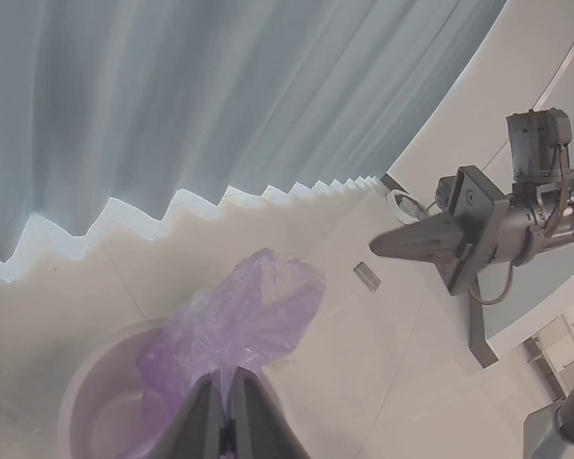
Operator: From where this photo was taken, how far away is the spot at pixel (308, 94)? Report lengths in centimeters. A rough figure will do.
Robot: 72 cm from the camera.
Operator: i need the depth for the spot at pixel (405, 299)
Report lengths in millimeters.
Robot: Somewhere near 1107 mm.
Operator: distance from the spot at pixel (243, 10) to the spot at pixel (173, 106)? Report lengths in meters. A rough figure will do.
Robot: Approximately 0.21 m.
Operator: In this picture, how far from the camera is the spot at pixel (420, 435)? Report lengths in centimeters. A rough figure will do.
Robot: 65 cm or so.
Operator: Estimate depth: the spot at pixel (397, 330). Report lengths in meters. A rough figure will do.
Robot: Roughly 0.92 m from the viewpoint.
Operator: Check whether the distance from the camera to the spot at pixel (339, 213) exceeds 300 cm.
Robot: no
